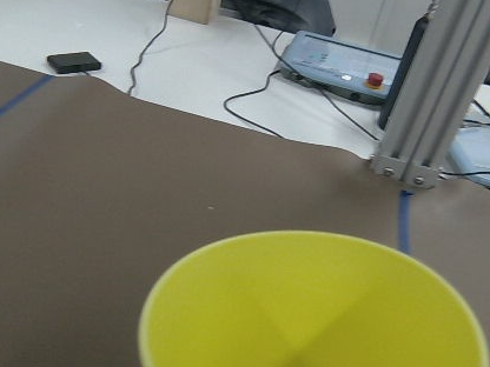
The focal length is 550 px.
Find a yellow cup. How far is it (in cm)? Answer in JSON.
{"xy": [296, 338], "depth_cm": 15.3}
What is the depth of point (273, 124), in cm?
85.7
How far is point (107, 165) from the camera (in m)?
0.490
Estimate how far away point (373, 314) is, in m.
0.144
